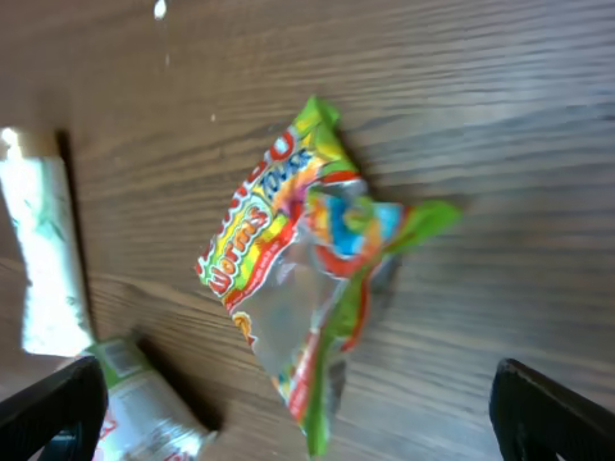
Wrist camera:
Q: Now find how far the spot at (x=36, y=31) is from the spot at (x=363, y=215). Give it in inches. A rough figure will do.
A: About 14 inches
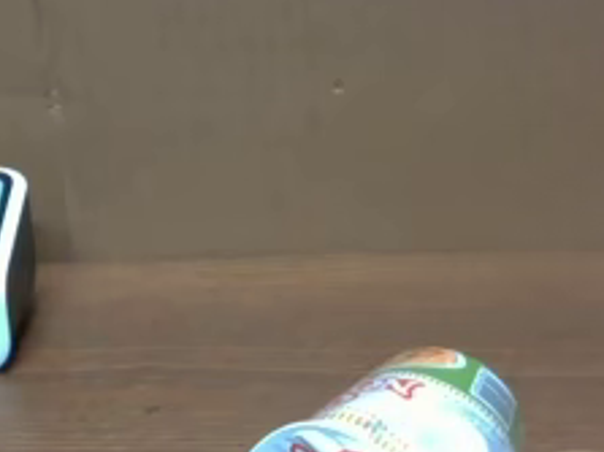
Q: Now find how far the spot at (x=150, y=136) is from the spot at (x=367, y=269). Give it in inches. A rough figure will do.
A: About 7 inches
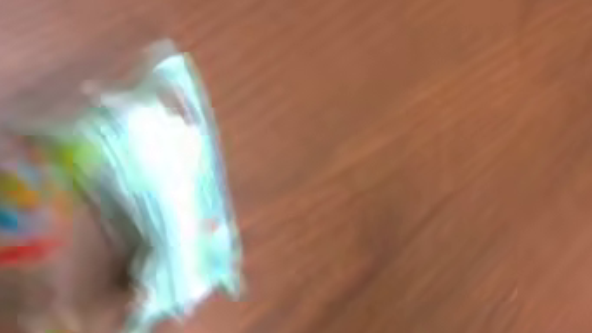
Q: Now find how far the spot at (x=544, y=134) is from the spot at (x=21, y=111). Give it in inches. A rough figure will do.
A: About 14 inches
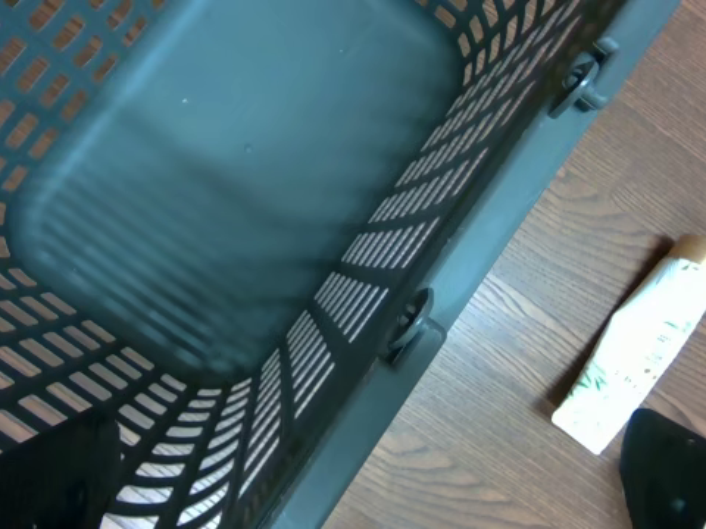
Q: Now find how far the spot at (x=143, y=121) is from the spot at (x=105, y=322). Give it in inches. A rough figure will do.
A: About 6 inches
